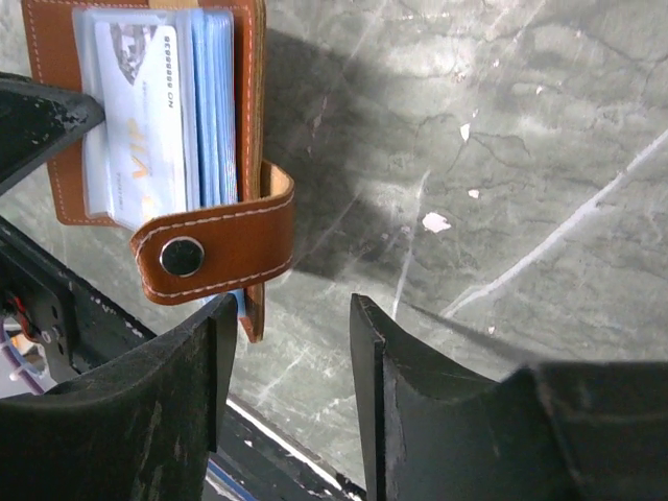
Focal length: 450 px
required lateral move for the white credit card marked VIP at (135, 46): Left.
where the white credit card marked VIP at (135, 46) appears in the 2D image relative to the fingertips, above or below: Above.
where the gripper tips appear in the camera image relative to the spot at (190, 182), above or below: Below.
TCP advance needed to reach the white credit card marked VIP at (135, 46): 83 mm.
